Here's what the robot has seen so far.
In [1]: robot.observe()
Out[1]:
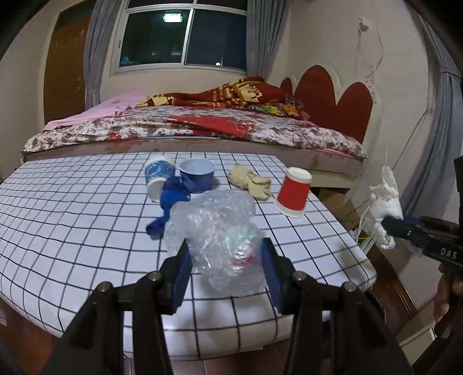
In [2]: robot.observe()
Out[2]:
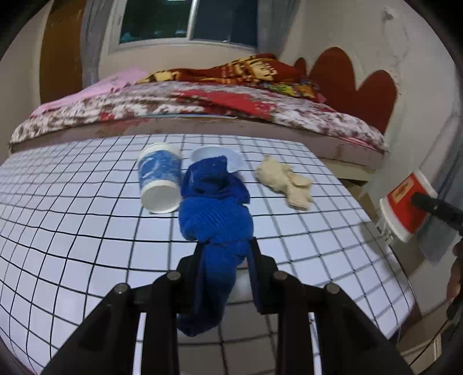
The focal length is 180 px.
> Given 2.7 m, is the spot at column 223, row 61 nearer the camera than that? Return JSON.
{"estimate": true}
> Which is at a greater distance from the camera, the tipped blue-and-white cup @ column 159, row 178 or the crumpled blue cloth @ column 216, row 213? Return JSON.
{"estimate": "tipped blue-and-white cup"}
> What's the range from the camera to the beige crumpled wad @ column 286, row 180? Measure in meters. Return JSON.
{"estimate_m": 0.266}
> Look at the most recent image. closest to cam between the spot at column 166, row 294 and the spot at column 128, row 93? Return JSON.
{"estimate": "spot at column 166, row 294"}
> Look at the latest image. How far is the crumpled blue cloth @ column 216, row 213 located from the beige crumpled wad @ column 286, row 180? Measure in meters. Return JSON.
{"estimate_m": 0.192}
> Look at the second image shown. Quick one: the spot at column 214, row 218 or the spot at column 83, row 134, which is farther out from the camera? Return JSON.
{"estimate": "spot at column 83, row 134"}
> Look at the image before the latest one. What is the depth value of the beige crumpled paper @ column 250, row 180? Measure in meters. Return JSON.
{"estimate_m": 0.381}
